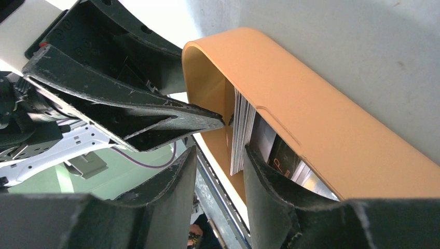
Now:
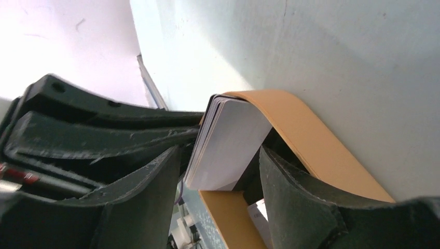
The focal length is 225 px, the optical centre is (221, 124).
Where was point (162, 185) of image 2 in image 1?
on the gripper
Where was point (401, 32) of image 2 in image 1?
out of view
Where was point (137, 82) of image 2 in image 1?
hidden
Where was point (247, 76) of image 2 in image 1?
[203, 28]
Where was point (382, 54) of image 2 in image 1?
out of view
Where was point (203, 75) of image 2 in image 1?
[175, 34]
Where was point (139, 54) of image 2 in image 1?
hidden
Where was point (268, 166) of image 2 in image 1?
on the gripper
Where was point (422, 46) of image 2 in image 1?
out of view
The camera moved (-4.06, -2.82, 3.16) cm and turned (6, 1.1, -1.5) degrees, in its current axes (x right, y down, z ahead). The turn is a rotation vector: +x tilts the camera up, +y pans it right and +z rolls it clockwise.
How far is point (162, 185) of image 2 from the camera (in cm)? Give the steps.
In image 1: it moves with the camera, so can't triangulate
Depth by eye ≈ 10.3 cm
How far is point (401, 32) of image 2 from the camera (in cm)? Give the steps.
In image 1: out of view, so can't triangulate
Depth by eye ≈ 8.2 cm
